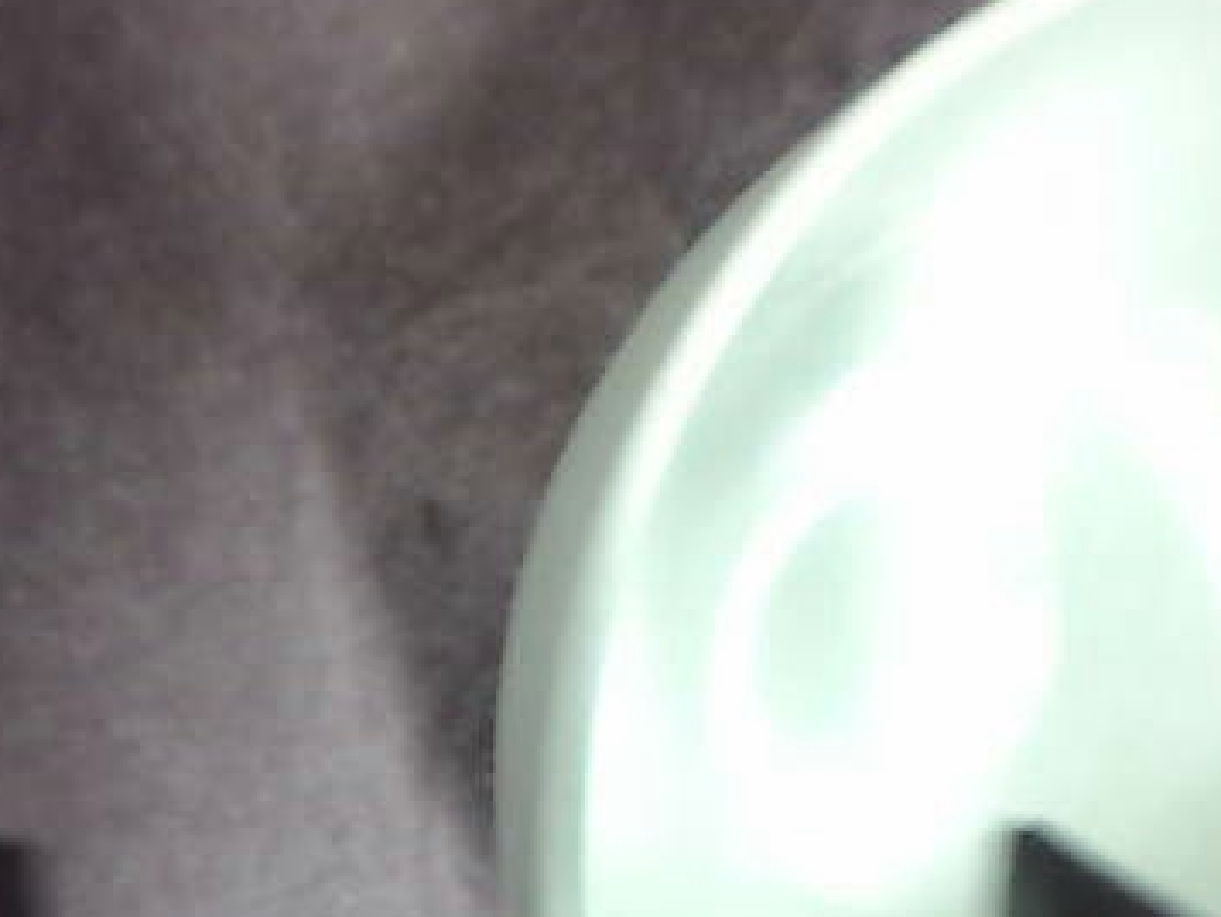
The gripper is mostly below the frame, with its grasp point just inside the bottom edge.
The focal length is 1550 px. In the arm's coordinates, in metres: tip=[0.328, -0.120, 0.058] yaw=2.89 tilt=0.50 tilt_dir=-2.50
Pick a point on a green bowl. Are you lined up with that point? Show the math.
Green bowl: at (1092, 463)
Where the gripper would land: (534, 875)
Gap right in the image ≈ 0.075 m
Gap up in the image ≈ 0.035 m
Image right, in the arm's axes = (cos(yaw), sin(yaw)) = (cos(2.89), sin(2.89)) = (-0.969, 0.249)
Image up, in the arm's axes = (-sin(yaw), cos(yaw)) = (-0.249, -0.969)
Move = gap right × image right + gap up × image up = 0.075 × (-0.969, 0.249) + 0.035 × (-0.249, -0.969) = (-0.081, -0.015) m
Target = tip + move = (0.328, -0.120) + (-0.081, -0.015) = (0.247, -0.135) m
Distance to move = √((-0.081)² + (-0.015)²) = 0.082 m
Lined up (within 0.02 m)? 0.082 ≥ 0.02, so no
